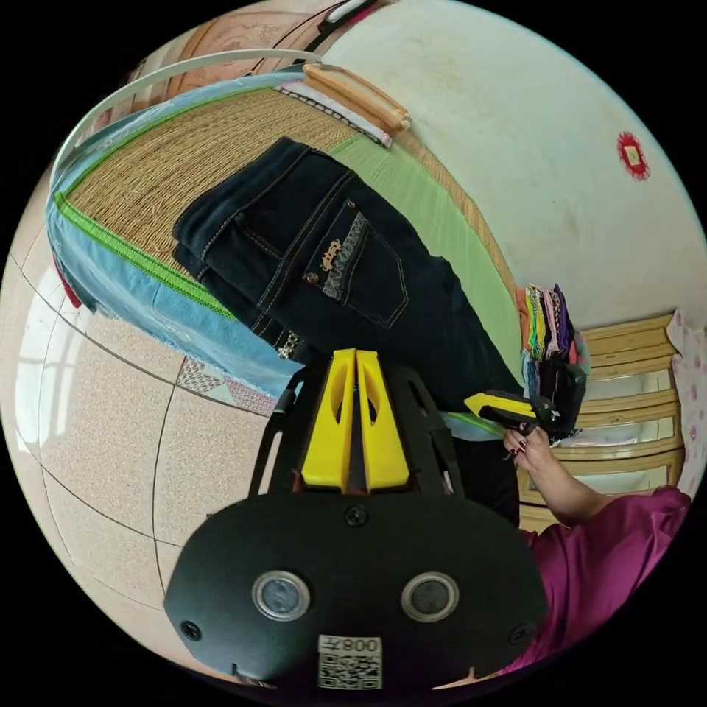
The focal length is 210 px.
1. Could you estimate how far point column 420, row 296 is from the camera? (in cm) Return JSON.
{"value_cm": 38.3}
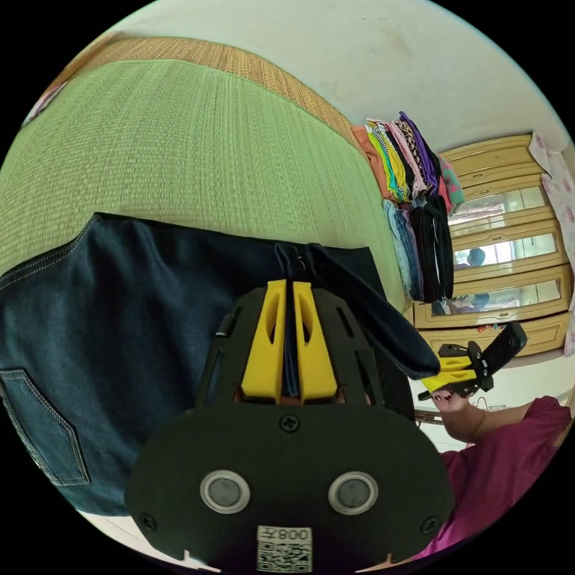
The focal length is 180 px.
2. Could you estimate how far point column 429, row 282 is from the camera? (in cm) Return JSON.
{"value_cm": 72.9}
